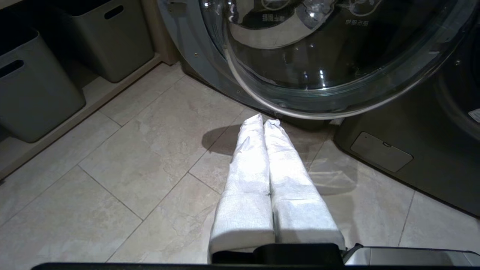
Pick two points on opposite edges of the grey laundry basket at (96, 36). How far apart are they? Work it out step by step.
True size: about 33.2 cm
Edge pixels: (70, 44), (145, 23)
Size in the image = sqrt((145 - 70)^2 + (44 - 23)^2) = 78 px
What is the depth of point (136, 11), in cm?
103.2
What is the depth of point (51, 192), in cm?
92.0
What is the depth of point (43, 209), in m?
0.882
